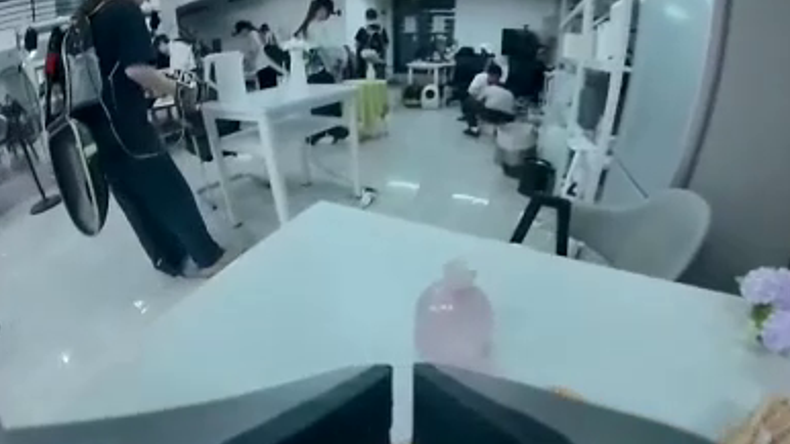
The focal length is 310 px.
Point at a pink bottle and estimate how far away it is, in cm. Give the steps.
Pixel: (453, 312)
Edges: (414, 316), (494, 316)
Size in pixels = 494 − 414 = 80 px
Real size ≈ 7.3 cm
Distance = focal length × real size / size in pixels = 310 × 7.3 / 80 = 28.3 cm
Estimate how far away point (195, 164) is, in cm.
281.7
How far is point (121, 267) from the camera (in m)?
1.515
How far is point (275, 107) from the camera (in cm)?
131.0
